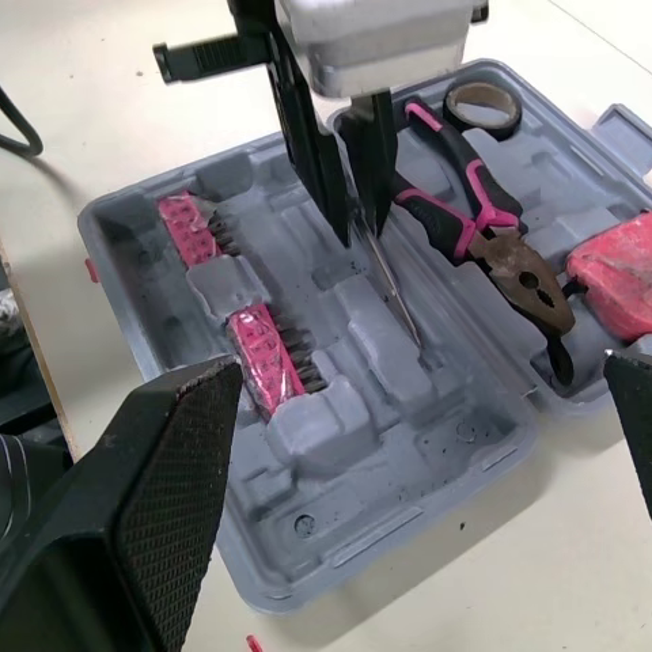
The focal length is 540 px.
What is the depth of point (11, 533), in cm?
35.7
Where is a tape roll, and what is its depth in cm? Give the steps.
Pixel: (466, 101)
Opposite edges: (444, 99), (521, 118)
Size in the image = sqrt((521 - 444)**2 + (118 - 99)**2) = 79 px
Physical size ~ 4.4 cm
Distance = focal length * physical size / size in the image = 540 * 4.4 / 79 = 30.1 cm
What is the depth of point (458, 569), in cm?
18.8
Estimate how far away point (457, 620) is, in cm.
18.0
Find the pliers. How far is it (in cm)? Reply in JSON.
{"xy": [491, 241], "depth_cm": 24.8}
